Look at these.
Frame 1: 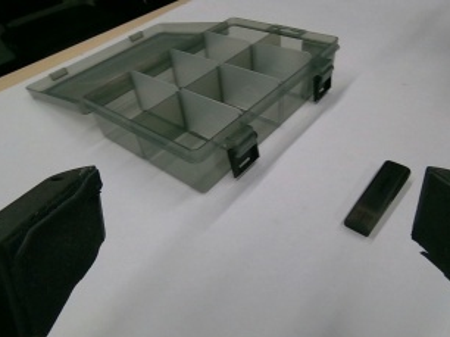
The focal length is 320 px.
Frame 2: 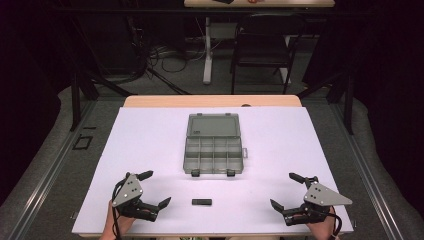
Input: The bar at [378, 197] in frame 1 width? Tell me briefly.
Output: For the bar at [378, 197] in frame 1, the width is 1.7 centimeters.
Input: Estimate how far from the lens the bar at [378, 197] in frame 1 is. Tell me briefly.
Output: The camera sees the bar at [378, 197] in frame 1 at a depth of 20.0 centimeters.
